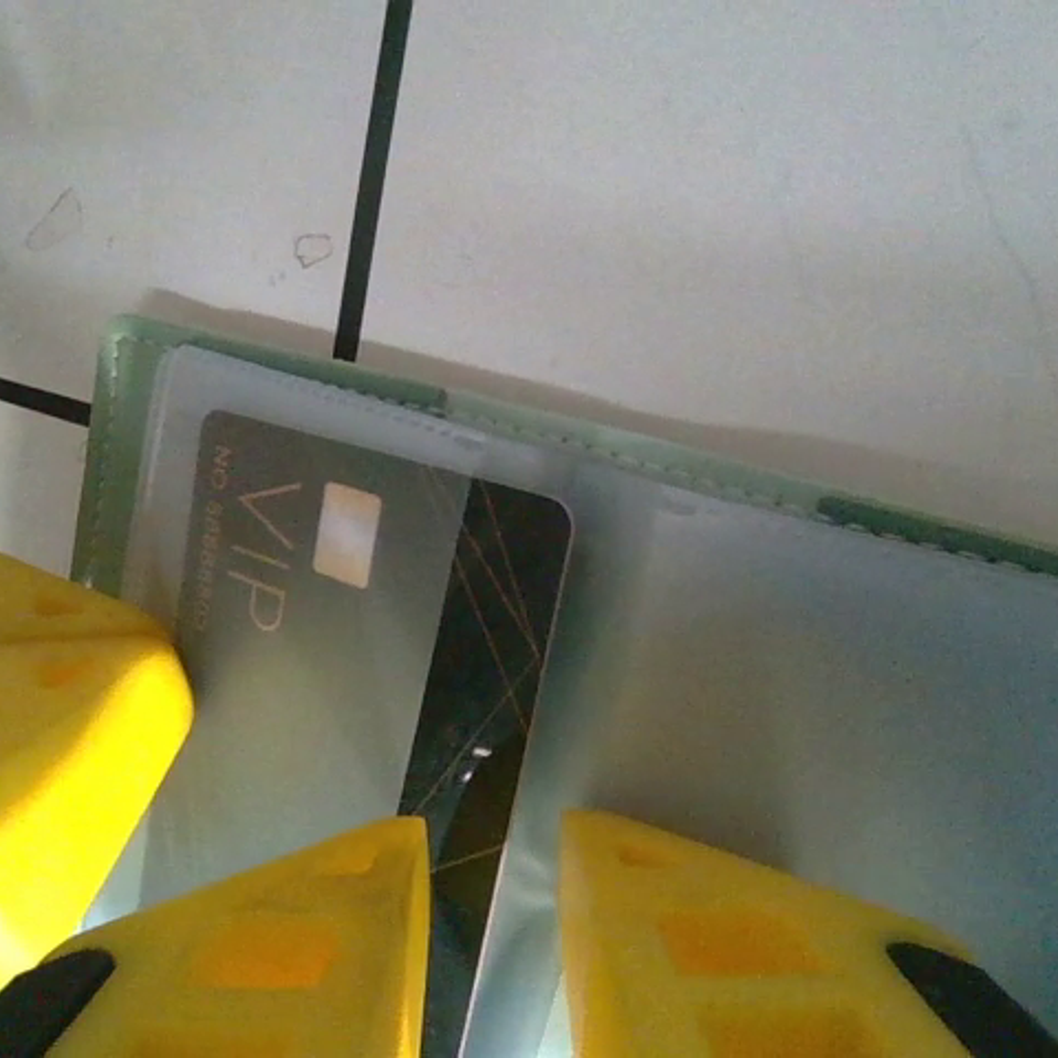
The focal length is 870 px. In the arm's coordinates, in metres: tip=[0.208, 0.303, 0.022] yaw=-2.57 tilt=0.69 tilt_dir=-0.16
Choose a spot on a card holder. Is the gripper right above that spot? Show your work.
Card holder: at (911, 710)
Where the gripper would land: (492, 859)
Gap right in the image ≈ 0.041 m
Gap up in the image ≈ 0.020 m
Image right, in the arm's axes = (cos(yaw), sin(yaw)) = (cos(-2.57), sin(-2.57)) = (-0.841, -0.541)
Image up, in the arm's axes = (-sin(yaw), cos(yaw)) = (0.541, -0.841)
Move = gap right * image right + gap up * image up = 0.041 * (-0.841, -0.541) + 0.020 * (0.541, -0.841) = (-0.024, -0.039) m
New position = tip + move = (0.208, 0.303) + (-0.024, -0.039) = (0.184, 0.264) m
Distance to move = sqrt((-0.024)^2 + (-0.039)^2) = 0.046 m
Lined up (within 0.02 m)? 0.046 >= 0.02, so no
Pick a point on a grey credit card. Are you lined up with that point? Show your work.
Grey credit card: at (364, 622)
Where the gripper would land: (492, 859)
Gap right in the image ≈ -0.015 m
Gap up in the image ≈ 0.024 m
Image right, in the arm's axes = (cos(yaw), sin(yaw)) = (cos(-2.57), sin(-2.57)) = (-0.841, -0.541)
Image up, in the arm's axes = (-sin(yaw), cos(yaw)) = (0.541, -0.841)
Move = gap right * image right + gap up * image up = -0.015 * (-0.841, -0.541) + 0.024 * (0.541, -0.841) = (0.026, -0.012) m
New position = tip + move = (0.208, 0.303) + (0.026, -0.012) = (0.234, 0.291) m
Distance to move = sqrt(0.026^2 + (-0.012)^2) = 0.029 m
Lined up (within 0.02 m)? 0.029 >= 0.02, so no
